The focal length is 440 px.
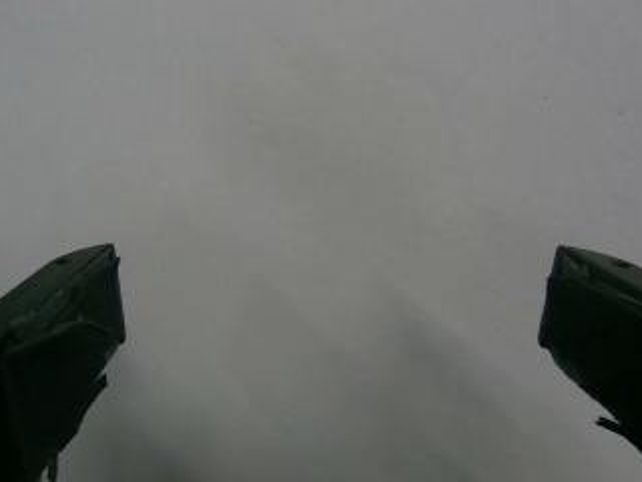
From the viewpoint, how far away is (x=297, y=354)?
5.16 inches

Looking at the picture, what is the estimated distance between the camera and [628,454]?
13.2 centimetres

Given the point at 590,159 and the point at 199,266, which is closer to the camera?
the point at 199,266

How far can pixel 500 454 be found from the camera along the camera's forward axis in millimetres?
129

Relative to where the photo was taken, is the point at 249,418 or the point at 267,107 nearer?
the point at 249,418

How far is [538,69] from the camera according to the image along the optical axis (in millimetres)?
168

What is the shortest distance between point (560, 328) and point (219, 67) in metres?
0.136

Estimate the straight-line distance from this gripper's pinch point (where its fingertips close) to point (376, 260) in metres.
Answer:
0.033

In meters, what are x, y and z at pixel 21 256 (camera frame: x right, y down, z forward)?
(-0.094, 0.005, 0.130)

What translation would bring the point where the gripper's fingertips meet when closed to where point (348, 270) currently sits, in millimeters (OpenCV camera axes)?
(8, 3, 27)

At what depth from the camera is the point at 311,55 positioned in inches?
6.41

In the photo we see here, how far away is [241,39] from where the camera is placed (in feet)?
0.534

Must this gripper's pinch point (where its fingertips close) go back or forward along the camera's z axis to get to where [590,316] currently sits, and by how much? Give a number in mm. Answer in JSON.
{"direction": "back", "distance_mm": 32}

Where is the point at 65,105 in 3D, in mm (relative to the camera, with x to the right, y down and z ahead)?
(-91, -48, 148)

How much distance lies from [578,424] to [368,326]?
0.067 meters

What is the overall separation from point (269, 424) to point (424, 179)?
0.093 metres

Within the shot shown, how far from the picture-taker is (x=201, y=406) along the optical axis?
0.124 meters

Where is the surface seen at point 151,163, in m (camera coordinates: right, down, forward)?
(-0.058, -0.026, 0.144)

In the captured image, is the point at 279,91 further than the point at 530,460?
Yes

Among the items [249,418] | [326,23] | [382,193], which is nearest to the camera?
[249,418]

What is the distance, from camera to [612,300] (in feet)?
0.249

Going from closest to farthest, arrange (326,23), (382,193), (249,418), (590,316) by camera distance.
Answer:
(590,316)
(249,418)
(382,193)
(326,23)

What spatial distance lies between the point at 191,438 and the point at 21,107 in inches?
5.01

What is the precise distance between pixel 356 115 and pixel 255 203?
0.049 m

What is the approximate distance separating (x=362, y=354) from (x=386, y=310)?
0.051 ft

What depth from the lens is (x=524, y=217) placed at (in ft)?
0.491

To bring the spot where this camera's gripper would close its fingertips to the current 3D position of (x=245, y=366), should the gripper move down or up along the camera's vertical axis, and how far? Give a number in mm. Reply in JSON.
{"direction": "down", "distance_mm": 31}
